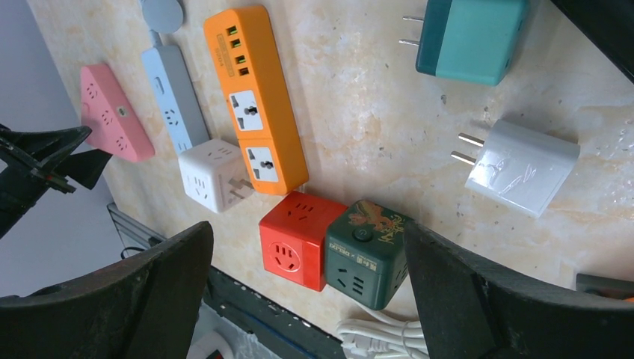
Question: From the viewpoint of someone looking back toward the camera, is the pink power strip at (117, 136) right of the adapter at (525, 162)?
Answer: Yes

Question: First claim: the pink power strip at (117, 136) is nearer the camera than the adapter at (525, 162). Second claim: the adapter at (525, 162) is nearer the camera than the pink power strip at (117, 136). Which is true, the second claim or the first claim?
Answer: The second claim

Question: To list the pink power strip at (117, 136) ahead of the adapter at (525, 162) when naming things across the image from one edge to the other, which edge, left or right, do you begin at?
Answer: Left

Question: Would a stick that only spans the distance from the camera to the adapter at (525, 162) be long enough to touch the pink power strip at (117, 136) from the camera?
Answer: No

